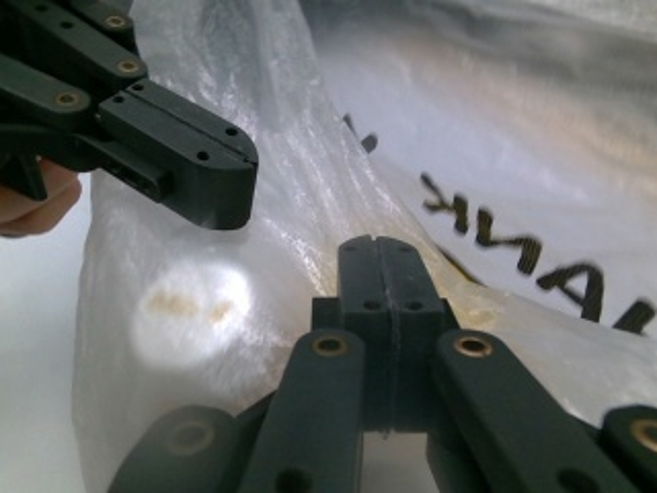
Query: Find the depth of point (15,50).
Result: 12.8 centimetres.
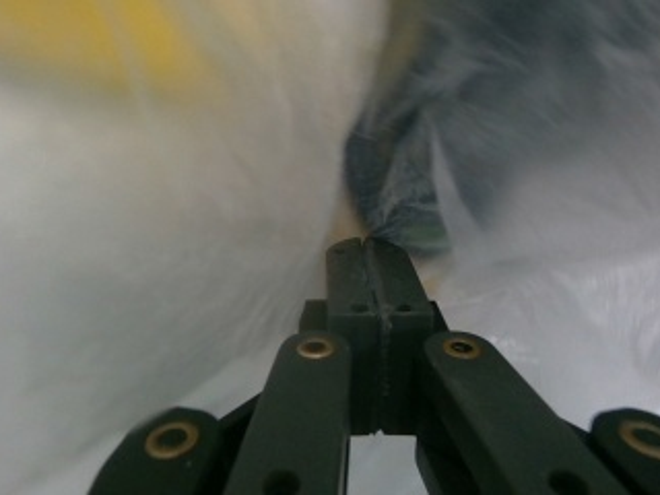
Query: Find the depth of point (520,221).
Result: 14.1 centimetres.
